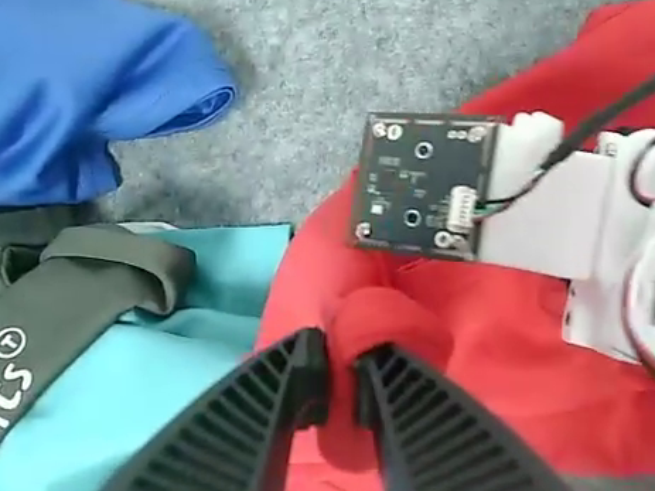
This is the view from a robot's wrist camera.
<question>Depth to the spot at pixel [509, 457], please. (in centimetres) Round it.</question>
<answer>I'd say 9cm.</answer>
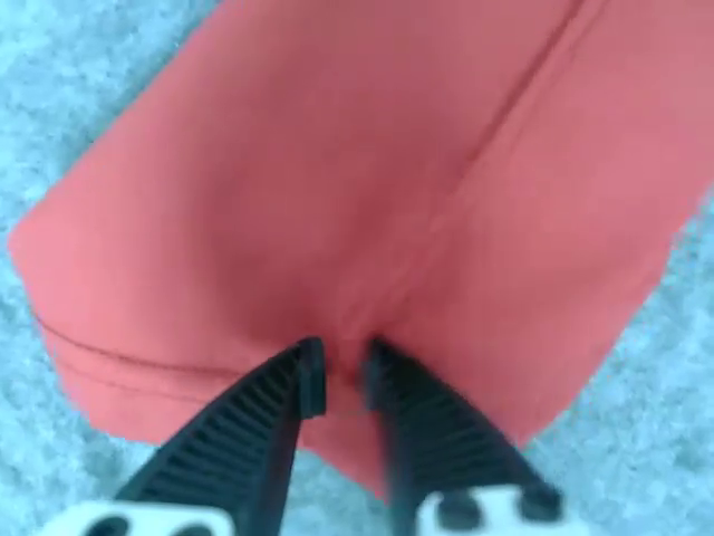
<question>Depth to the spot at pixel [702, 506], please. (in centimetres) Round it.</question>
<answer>I'd say 16cm.</answer>
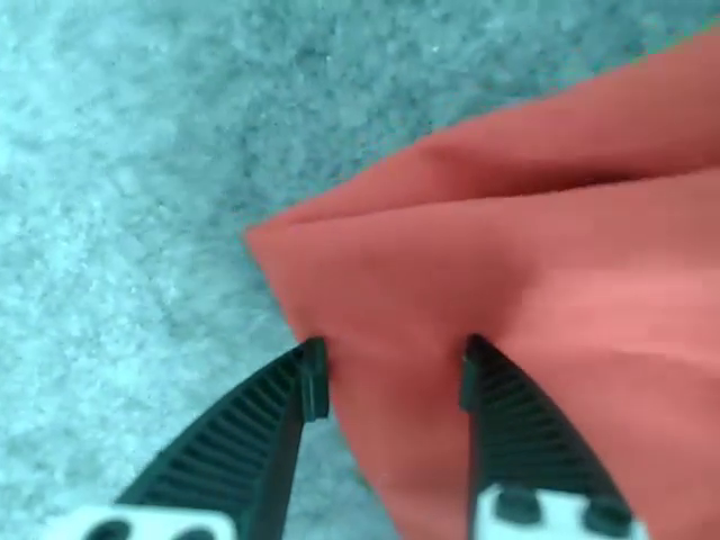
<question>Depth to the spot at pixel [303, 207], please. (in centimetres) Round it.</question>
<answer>I'd say 12cm.</answer>
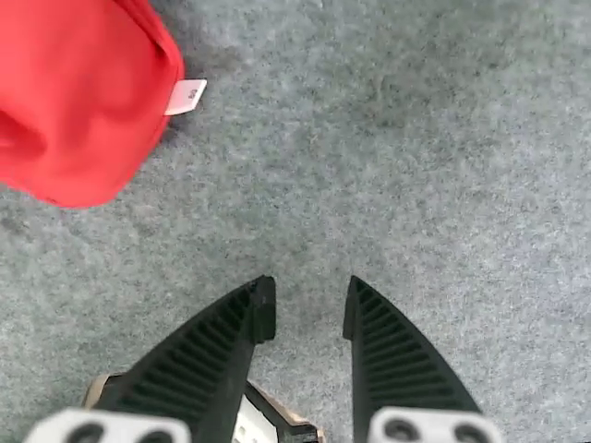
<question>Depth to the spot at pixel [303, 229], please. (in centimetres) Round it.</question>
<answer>I'd say 21cm.</answer>
